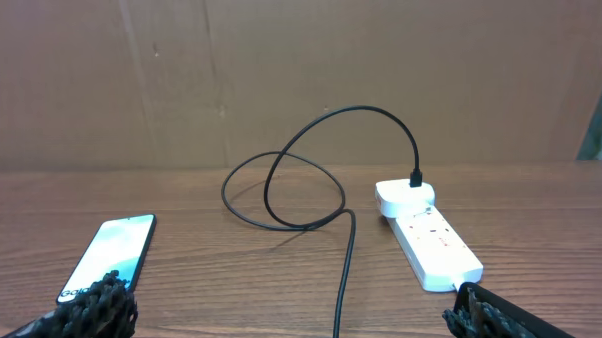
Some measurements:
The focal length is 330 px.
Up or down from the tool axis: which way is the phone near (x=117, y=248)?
In gripper coordinates, pointing straight at the phone near (x=117, y=248) requires the gripper to move down.
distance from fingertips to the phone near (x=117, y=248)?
The fingertips are 393 mm from the phone near (x=117, y=248).
